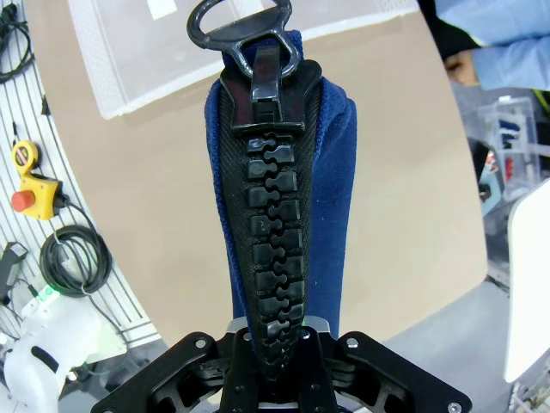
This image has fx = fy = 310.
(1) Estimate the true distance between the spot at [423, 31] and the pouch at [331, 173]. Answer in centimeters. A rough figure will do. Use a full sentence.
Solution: From the spot at [423, 31] to the pouch at [331, 173] it is 44 cm.
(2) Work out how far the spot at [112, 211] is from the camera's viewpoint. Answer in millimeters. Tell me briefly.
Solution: The spot at [112, 211] is at a depth of 411 mm.
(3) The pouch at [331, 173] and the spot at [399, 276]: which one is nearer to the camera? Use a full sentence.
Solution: For the pouch at [331, 173] versus the spot at [399, 276], closer to the camera is the pouch at [331, 173].
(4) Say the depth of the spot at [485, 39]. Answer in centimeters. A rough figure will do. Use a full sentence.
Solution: The camera is separated from the spot at [485, 39] by 38 cm.
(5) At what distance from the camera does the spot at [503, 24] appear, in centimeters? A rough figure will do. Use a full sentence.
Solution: In this image, the depth of the spot at [503, 24] is roughly 33 cm.
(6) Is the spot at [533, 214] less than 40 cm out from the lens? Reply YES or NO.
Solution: NO.
